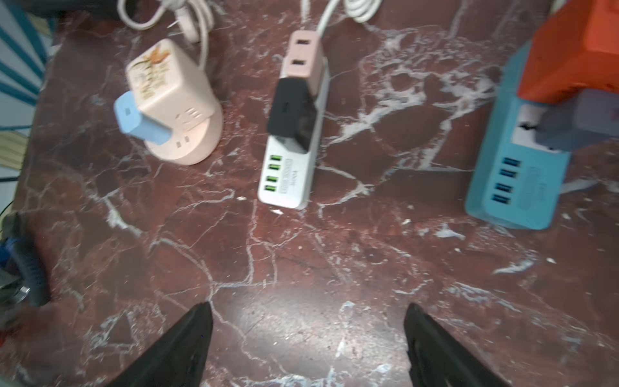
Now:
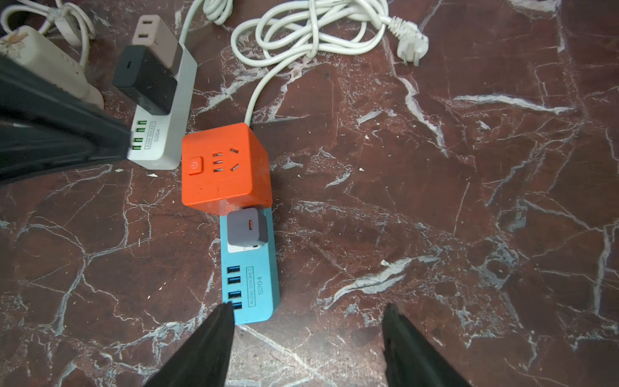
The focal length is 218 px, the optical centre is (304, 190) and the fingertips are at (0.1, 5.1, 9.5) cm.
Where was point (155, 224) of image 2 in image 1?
[280, 267]
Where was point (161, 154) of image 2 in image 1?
[299, 202]
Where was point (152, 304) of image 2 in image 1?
[279, 351]
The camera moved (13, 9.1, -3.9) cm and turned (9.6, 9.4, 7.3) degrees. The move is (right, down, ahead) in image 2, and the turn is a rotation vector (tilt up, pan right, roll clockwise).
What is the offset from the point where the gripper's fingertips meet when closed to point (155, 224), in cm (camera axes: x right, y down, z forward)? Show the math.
Match in image 1: (280, 267)
Lens distortion: small
Corrected for the turn = (280, 267) rotated by (-9.6, -9.4, -7.3) degrees = (253, 319)
Disparity in x = 253 - 155 = 98 px
Pixels from centre = 253 - 304 = -51 px
Depth = (focal length * move right - pixels from centre * move ahead) / disparity = (218 * 13 - (-51) * (-3.9)) / 98 = (2834 - 198.9) / 98 = 2635.1 / 98 = 26.9 cm
Right of the camera: about -18.4 cm
Down from the camera: about 3.9 cm
Offset = (right, down, depth) - fingertips = (-18.4, 3.9, 26.9) - (0.1, 5.1, 9.5) = (-18.5, -1.2, 17.4) cm
Would the fingertips close on that exact spot? no
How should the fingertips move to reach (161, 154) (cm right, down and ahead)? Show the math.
Match in image 1: (299, 202)
Lens distortion: small
Corrected for the turn = (299, 202) rotated by (-9.6, -9.4, -7.3) degrees = (266, 243)
Disparity in x = 266 - 161 = 105 px
Pixels from centre = 266 - 304 = -38 px
Depth = (focal length * move right - pixels from centre * move ahead) / disparity = (218 * 13 - (-38) * (-3.9)) / 105 = (2834 - 148.2) / 105 = 2685.8 / 105 = 25.6 cm
Right of the camera: about -16.8 cm
Down from the camera: about -3.9 cm
Offset = (right, down, depth) - fingertips = (-16.8, -3.9, 25.6) - (0.1, 5.1, 9.5) = (-16.9, -9.0, 16.1) cm
Would the fingertips close on that exact spot? no
